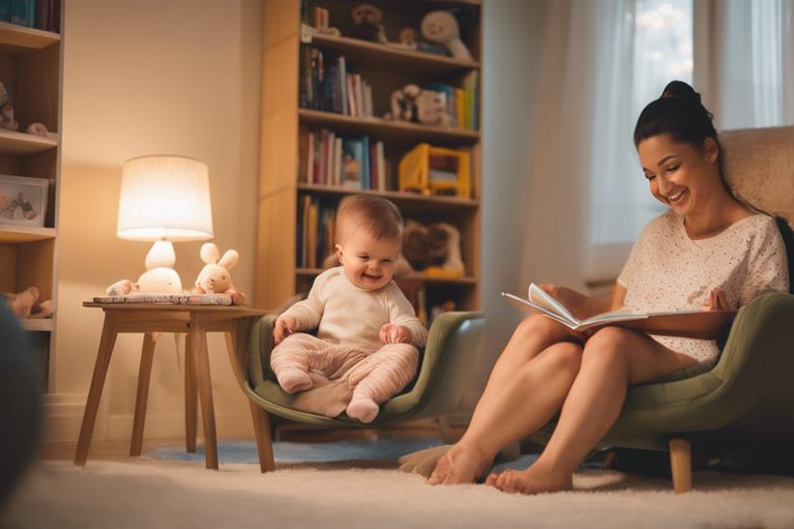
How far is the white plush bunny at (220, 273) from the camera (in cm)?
288.5
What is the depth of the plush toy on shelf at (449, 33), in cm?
387.5
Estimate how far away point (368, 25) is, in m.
3.73
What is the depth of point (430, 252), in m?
3.84
